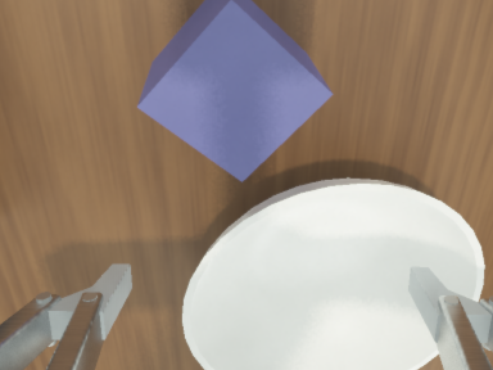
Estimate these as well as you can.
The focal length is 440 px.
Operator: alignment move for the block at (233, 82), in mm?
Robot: Left: 10 millimetres, up: 79 millimetres.
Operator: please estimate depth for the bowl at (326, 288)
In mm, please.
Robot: Approximately 215 millimetres.
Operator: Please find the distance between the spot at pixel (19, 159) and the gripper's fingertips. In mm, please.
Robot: Approximately 105 millimetres.
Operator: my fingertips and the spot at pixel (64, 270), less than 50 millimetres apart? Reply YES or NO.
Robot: NO.
